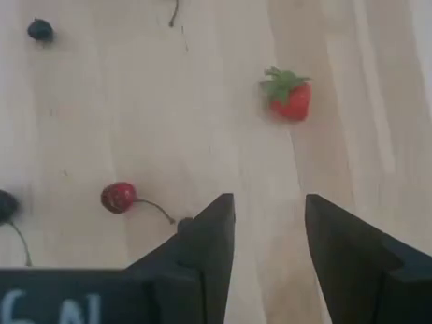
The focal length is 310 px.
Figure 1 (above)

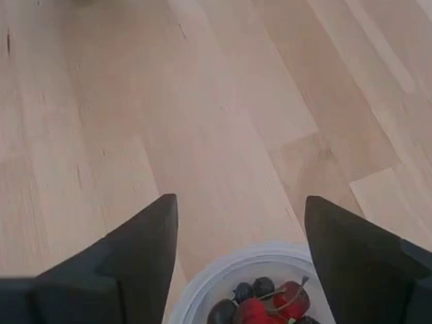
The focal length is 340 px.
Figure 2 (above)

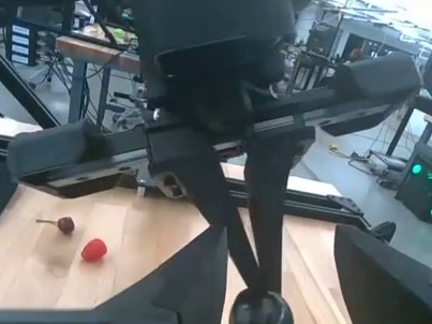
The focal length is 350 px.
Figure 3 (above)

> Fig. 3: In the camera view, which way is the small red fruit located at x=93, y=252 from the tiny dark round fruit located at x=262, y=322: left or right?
Left
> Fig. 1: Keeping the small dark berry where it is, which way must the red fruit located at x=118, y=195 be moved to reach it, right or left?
Left
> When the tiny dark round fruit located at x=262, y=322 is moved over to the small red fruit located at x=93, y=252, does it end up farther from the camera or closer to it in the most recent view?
Farther
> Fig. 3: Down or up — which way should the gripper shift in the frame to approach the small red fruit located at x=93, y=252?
Down
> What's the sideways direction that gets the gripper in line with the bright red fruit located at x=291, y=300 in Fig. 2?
Right
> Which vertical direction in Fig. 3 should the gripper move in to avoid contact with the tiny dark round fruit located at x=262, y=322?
Up
